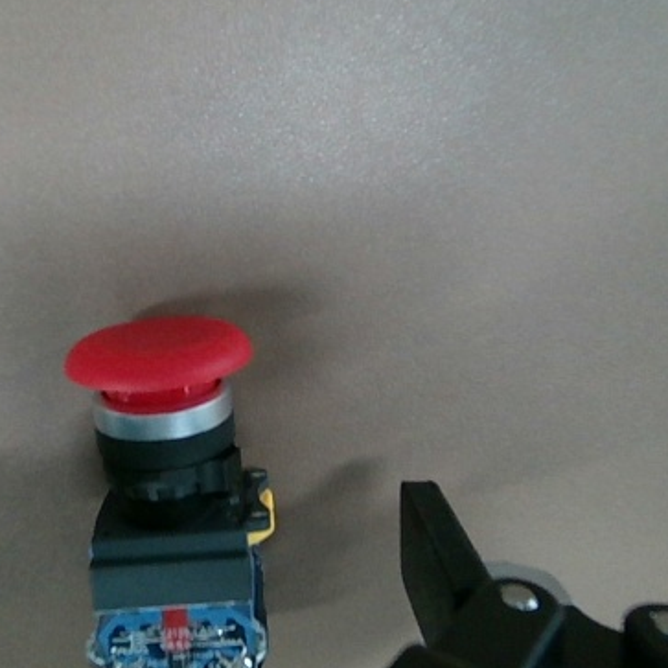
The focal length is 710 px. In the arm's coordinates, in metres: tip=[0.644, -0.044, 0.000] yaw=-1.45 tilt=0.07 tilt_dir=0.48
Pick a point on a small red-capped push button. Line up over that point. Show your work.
Small red-capped push button: at (159, 431)
Where the gripper would land: (193, 497)
Error right in the picture ≈ -0.007 m
Error up in the picture ≈ 0.020 m
Picture right, in the arm's axes = (cos(yaw), sin(yaw)) = (cos(-1.45), sin(-1.45)) = (0.121, -0.993)
Picture up, in the arm's axes = (-sin(yaw), cos(yaw)) = (0.993, 0.121)
Move = error right · picture right + error up · picture up = -0.007 · (0.121, -0.993) + 0.020 · (0.993, 0.121) = (0.019, 0.009) m
New position = tip + move = (0.644, -0.044) + (0.019, 0.009) = (0.663, -0.035) m
Distance to move = √(0.019² + 0.009²) = 0.021 m
Lined up to begin with (within 0.02 m)? 0.021 ≥ 0.02, so no
